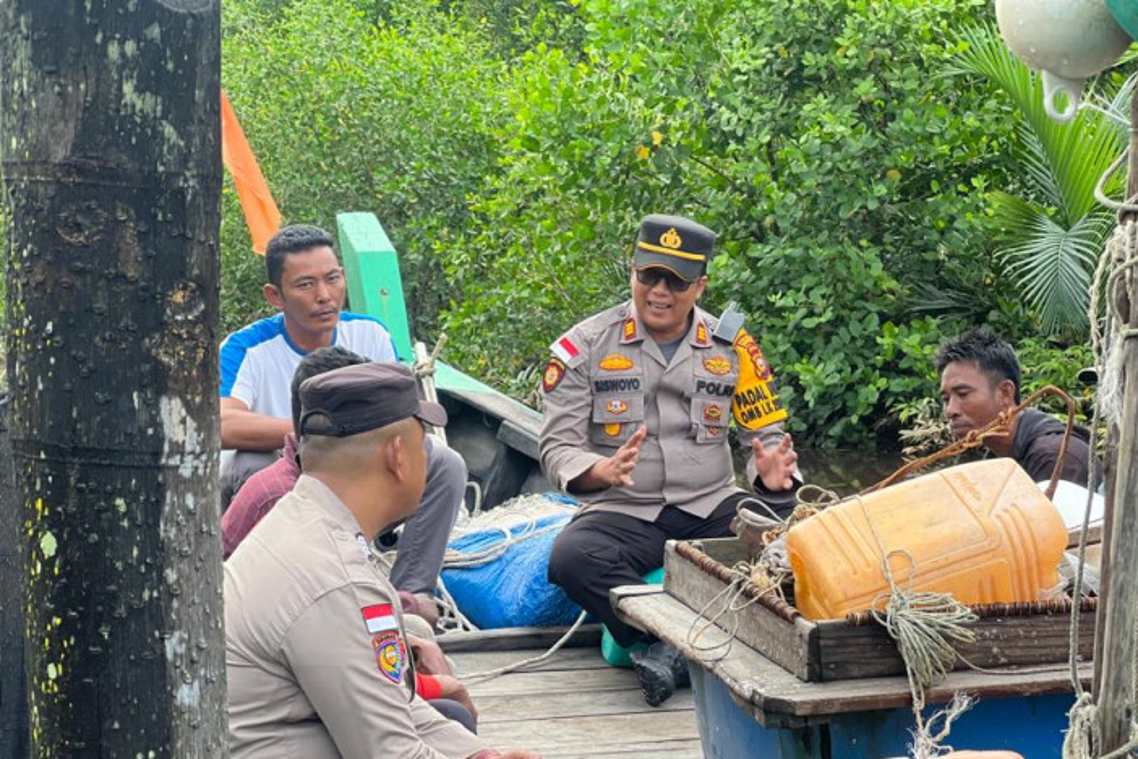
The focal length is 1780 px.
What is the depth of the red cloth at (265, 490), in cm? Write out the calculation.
Edge pixels: (291, 434), (225, 559)
Real size ~ 37.7 cm
Size in pixels = sqrt((291 - 225)**2 + (559 - 434)**2) = 141 px
Depth = focal length * real size / size in pixels = 1780 * 37.7 / 141 = 475.9 cm
